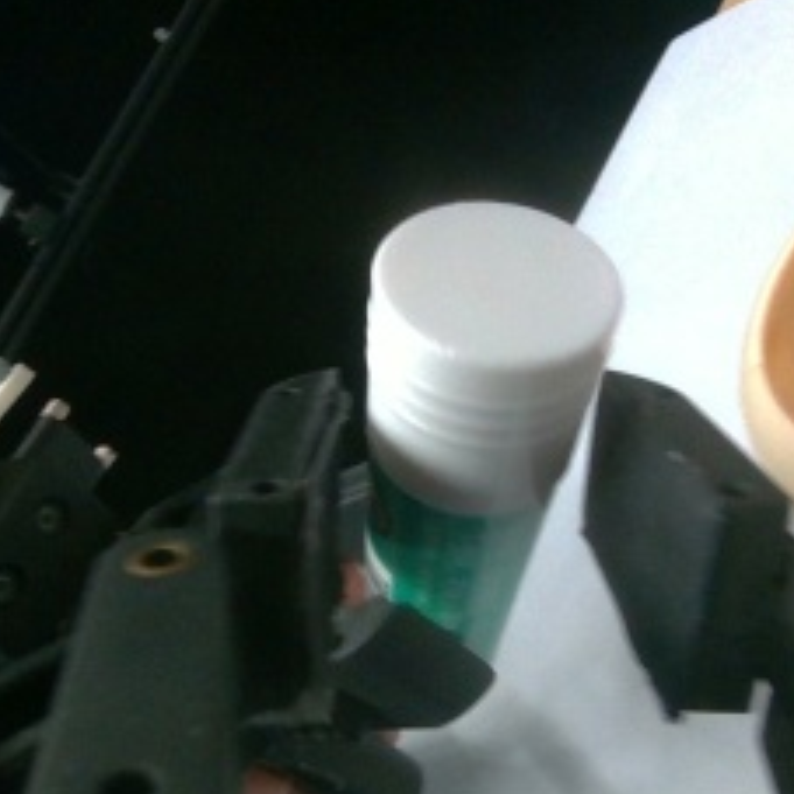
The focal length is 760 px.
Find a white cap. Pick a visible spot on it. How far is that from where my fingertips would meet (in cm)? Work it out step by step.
Where the fingertips would meet: at (450, 439), depth ~ 11.2 cm
White cap: at (494, 351), depth ~ 7.2 cm
Ahead = object depth - fingertip depth = 7.2 - 11.2 = -4.0 cm
Right of the fingertips ~ 0.1 cm
Down from the fingertips ~ -1.1 cm
Straight-line distance = sqrt(ahead**2 + right**2 + down**2) = sqrt((-4.0)**2 + 0.1**2 + (-1.1)**2) = 4.1 cm
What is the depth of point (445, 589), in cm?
10.7
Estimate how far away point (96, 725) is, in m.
0.050
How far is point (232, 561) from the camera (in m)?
0.072
